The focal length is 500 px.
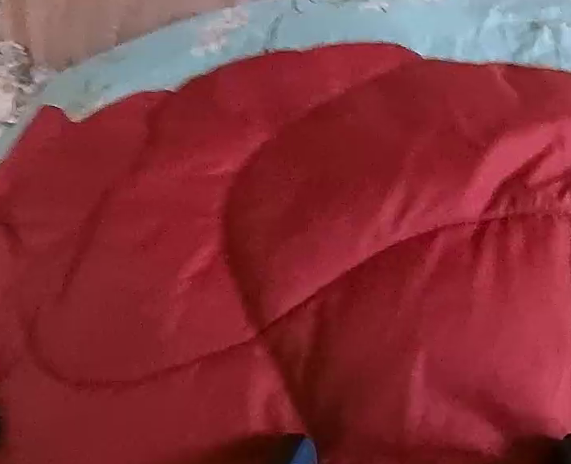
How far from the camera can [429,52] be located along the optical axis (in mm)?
392

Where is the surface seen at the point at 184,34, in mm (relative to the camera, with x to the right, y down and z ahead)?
(-127, -224, 530)

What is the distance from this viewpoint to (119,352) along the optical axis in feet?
0.479

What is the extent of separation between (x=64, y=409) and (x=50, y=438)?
11 millimetres

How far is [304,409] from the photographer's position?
11.7 cm

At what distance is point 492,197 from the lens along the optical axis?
0.138 metres

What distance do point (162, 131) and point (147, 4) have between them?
0.404 meters

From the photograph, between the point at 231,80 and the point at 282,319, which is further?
the point at 231,80

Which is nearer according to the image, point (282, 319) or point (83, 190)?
point (282, 319)

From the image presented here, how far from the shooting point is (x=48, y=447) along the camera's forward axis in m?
0.133

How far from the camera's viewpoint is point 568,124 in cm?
14.8

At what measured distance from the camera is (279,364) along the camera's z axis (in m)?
0.128

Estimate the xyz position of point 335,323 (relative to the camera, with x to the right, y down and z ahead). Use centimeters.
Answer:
(1.3, 2.4, 12.7)

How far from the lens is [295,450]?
99 mm

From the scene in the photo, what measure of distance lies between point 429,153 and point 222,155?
88 millimetres

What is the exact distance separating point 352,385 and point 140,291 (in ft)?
0.267

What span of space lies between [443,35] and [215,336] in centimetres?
36.0

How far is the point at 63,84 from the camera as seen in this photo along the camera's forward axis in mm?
619

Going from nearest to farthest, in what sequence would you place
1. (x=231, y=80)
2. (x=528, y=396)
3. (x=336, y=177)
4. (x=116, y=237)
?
(x=528, y=396) → (x=336, y=177) → (x=116, y=237) → (x=231, y=80)

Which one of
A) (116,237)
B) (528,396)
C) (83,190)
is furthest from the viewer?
(83,190)

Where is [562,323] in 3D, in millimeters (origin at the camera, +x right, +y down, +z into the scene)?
(68, 22, 107)

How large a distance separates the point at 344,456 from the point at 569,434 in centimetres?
5.2
